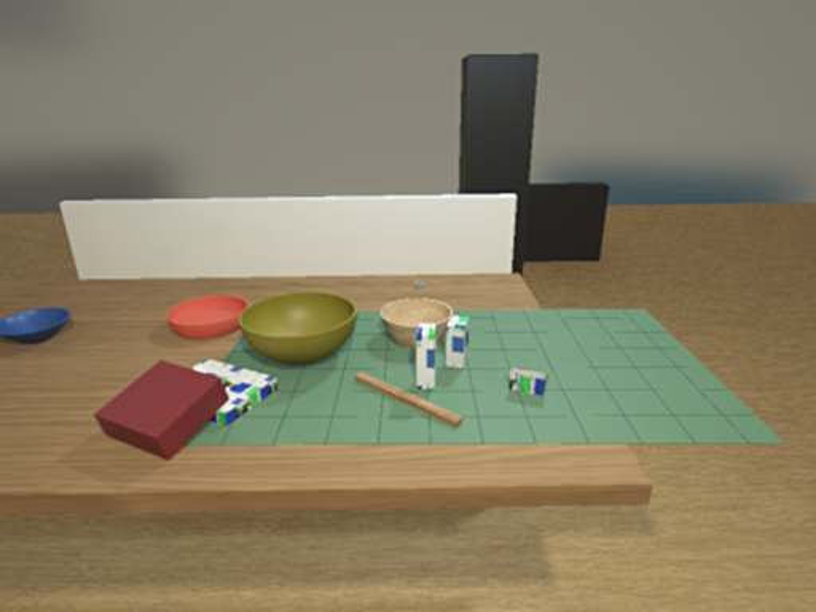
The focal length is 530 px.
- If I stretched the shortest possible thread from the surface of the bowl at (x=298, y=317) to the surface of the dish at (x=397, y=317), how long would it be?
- 1.6 inches
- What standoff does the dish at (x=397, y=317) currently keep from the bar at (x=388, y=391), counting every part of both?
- 3.6 inches
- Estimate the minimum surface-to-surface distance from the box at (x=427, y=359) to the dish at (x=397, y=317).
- 2.6 inches
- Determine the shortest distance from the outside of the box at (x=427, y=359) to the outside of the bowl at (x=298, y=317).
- 3.9 inches
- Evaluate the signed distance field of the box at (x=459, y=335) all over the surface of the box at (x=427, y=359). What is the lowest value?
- 1.3 inches
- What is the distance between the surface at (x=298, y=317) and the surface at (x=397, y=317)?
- 6.0 inches
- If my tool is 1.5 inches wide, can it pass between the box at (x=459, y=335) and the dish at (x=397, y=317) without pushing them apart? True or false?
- false
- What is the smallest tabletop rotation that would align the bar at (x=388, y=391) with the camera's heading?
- 49°
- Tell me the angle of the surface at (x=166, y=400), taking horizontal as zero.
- 13°
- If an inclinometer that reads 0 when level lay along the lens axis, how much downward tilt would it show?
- 22°
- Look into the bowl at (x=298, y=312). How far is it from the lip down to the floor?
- 2.4 inches
